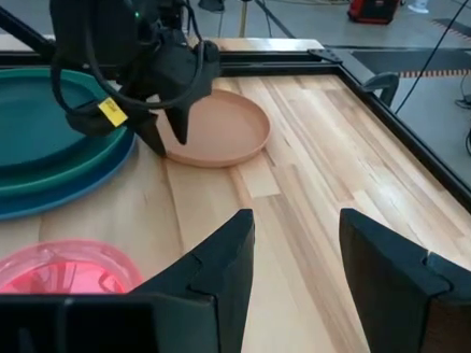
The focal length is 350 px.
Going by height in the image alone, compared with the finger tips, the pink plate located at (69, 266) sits lower.
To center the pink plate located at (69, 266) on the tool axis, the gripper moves 20.2 centimeters to the left and 15.4 centimeters down.
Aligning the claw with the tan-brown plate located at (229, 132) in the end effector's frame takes 7.2 centimeters to the left and 9.1 centimeters down.
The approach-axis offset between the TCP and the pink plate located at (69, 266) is 17.8 centimeters.
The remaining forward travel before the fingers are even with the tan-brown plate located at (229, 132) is 42.0 centimeters.
